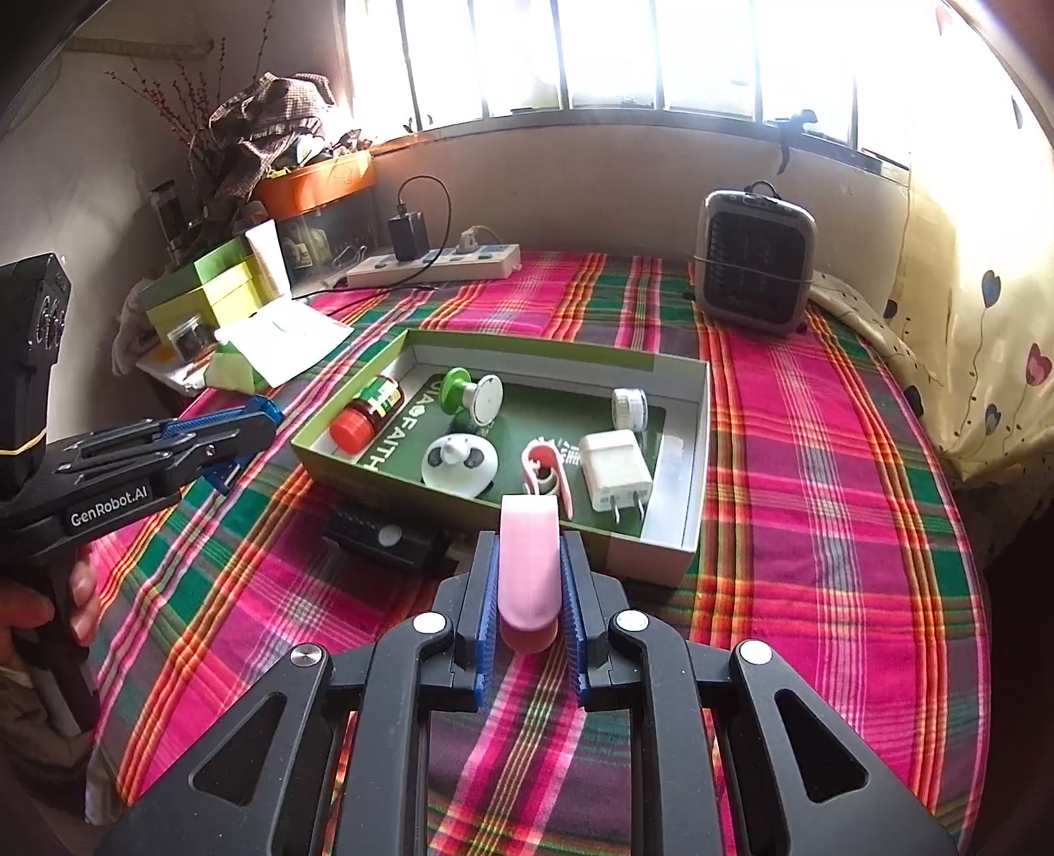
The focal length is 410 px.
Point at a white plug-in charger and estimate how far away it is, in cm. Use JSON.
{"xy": [616, 473], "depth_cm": 20.8}
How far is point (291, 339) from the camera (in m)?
0.39
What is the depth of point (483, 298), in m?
0.44
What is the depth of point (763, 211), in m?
0.27
